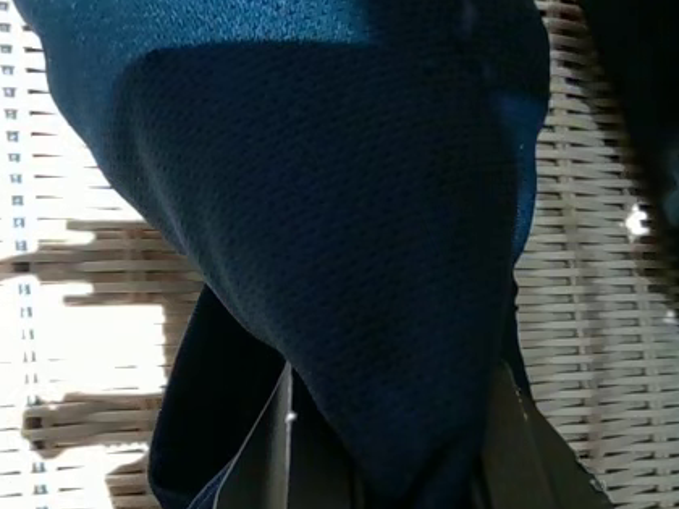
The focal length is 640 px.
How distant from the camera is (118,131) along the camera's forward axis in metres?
0.093

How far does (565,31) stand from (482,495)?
0.166 m

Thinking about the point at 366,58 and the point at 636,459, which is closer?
the point at 366,58

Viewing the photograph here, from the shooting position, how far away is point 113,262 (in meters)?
0.149

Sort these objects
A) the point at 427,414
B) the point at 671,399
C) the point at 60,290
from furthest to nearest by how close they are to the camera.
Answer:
the point at 671,399, the point at 60,290, the point at 427,414

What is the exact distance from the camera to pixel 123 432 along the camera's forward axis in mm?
144

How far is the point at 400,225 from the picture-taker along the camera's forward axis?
0.077 metres

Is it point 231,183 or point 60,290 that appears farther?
point 60,290

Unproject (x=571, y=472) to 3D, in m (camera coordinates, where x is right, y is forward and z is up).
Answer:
(0.028, 0.076, -0.027)

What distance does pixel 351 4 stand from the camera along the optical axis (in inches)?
3.10

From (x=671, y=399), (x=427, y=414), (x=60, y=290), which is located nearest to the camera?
(x=427, y=414)

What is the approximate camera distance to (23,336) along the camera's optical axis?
141 millimetres

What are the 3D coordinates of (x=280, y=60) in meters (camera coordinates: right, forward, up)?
(-0.007, 0.079, 0.024)

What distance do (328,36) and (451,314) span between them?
3.7 cm

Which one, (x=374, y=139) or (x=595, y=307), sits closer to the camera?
(x=374, y=139)

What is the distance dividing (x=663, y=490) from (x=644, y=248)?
0.073 metres

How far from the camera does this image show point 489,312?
8.1cm

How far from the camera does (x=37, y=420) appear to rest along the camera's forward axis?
13.9 cm

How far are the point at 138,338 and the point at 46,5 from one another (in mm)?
76

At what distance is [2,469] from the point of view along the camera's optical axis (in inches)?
5.34

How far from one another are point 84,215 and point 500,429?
110 millimetres

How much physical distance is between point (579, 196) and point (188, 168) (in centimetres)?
14.2

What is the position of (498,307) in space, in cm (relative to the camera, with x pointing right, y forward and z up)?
(2.1, 8.3, -0.7)
